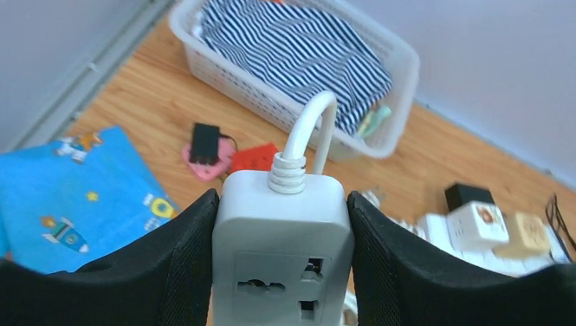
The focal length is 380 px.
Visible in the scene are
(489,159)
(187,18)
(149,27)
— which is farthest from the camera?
(489,159)

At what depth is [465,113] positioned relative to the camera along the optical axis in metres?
0.754

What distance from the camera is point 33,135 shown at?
0.472 metres

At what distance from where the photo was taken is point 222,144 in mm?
513

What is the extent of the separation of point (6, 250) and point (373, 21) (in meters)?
0.599

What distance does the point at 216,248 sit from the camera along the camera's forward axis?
120 millimetres

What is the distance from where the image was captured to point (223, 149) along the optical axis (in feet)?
1.678

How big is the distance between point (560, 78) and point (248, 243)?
72.9 centimetres

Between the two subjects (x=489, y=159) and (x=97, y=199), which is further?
(x=489, y=159)

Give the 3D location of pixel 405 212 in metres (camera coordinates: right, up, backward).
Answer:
(0.189, -0.080, -0.603)

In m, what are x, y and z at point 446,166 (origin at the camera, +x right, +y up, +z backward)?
(0.292, -0.005, -0.689)

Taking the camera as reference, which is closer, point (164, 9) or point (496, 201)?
point (164, 9)

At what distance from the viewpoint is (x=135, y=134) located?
0.493 m

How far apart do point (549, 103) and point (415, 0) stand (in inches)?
12.85

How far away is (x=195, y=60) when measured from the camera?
0.517 metres

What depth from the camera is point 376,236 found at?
10.3 cm

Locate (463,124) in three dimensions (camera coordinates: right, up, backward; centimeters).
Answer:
(36.2, 8.0, -76.6)

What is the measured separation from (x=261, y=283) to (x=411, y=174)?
0.564 metres

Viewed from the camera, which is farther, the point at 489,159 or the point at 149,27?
the point at 489,159

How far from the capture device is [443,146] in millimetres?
711

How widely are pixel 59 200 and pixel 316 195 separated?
0.380 m

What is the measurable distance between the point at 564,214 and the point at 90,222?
0.852 m

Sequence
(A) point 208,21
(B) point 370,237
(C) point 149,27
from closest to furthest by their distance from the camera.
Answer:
(B) point 370,237 < (A) point 208,21 < (C) point 149,27
